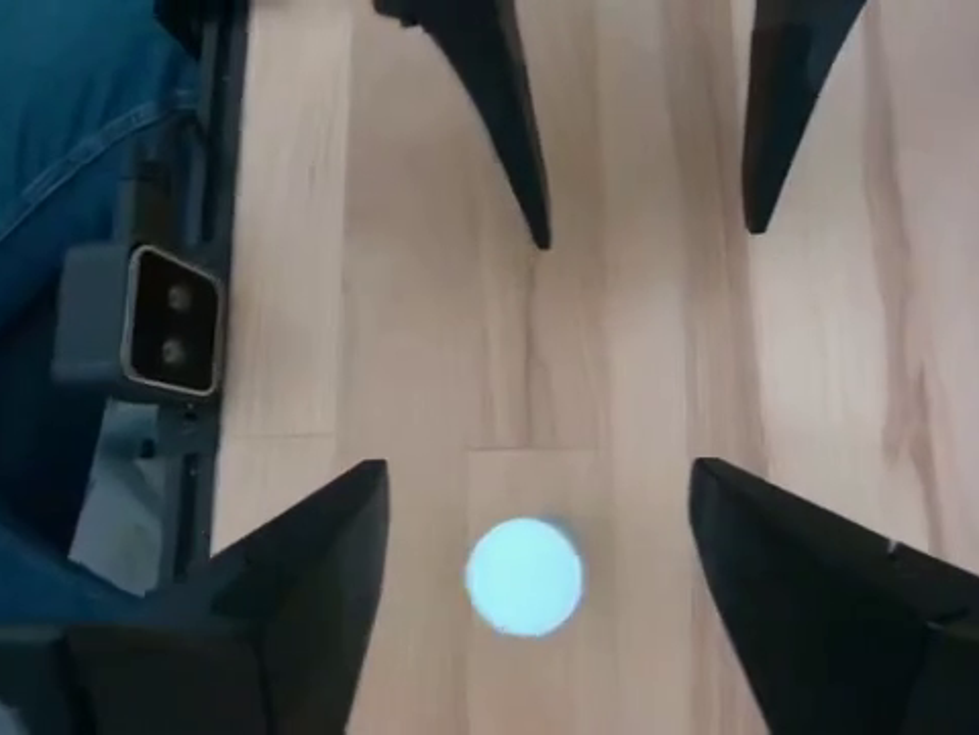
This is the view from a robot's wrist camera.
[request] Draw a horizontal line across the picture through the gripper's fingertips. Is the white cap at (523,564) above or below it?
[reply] below
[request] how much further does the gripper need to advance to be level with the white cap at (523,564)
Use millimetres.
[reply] 30
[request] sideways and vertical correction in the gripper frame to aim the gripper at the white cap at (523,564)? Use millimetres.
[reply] 1 right, 39 down
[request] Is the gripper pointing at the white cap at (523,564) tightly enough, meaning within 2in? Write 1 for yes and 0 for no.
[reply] 1
